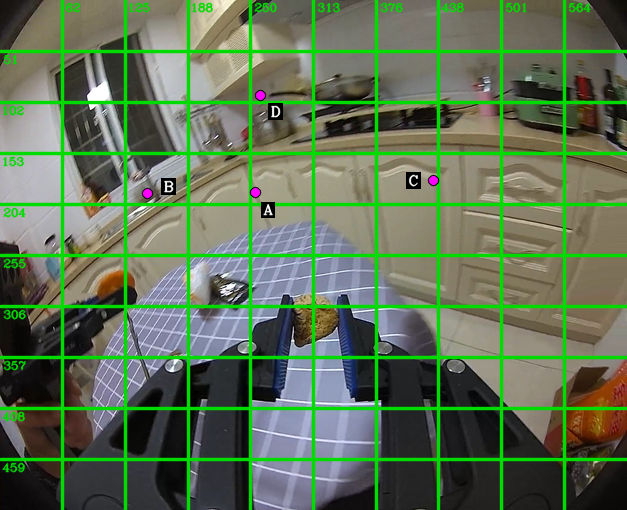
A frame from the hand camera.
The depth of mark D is 172.3 cm.
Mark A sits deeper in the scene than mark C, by 78.6 cm.
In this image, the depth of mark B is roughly 146.8 cm.
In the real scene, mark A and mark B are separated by 87.5 cm, point to point.
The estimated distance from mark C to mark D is 168.4 cm.
